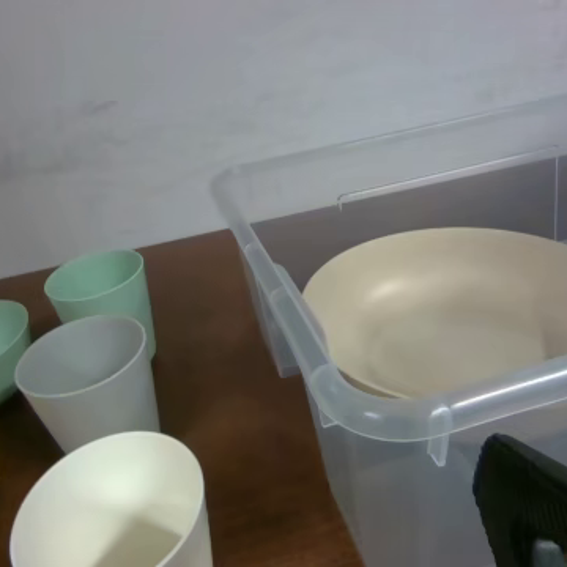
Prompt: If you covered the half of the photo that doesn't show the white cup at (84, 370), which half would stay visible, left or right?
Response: left

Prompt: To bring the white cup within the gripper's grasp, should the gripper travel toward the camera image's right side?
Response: no

